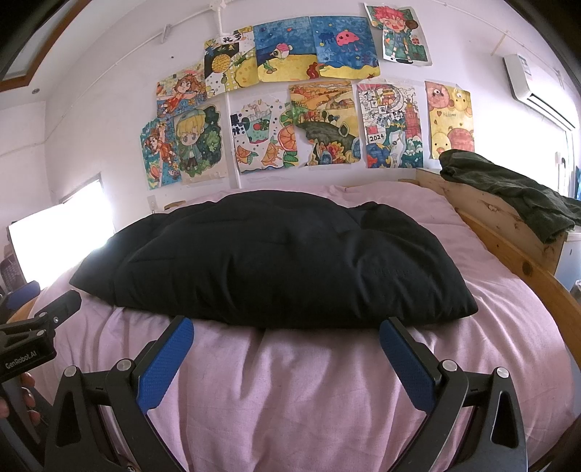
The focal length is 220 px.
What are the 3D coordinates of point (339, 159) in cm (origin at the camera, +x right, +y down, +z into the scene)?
(21.1, -37.6, 82.4)

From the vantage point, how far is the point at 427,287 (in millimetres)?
150

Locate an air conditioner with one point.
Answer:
(534,87)

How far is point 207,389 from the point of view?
0.15 metres

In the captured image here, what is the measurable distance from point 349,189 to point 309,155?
0.23 meters

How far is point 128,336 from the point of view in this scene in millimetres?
197

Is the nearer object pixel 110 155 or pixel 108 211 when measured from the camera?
pixel 110 155

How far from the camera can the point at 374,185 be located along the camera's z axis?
704 millimetres

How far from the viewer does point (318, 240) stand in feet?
0.60

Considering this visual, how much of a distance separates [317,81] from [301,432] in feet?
3.27

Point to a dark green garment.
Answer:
(508, 185)

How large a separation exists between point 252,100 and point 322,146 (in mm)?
364

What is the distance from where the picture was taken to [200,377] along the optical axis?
16.0 cm

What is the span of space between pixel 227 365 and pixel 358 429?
12.1 centimetres

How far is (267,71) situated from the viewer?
672mm

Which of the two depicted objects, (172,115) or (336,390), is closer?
(336,390)

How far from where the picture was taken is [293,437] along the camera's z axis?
0.11 meters

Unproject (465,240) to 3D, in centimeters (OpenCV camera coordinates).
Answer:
(34.3, -2.4, 32.4)
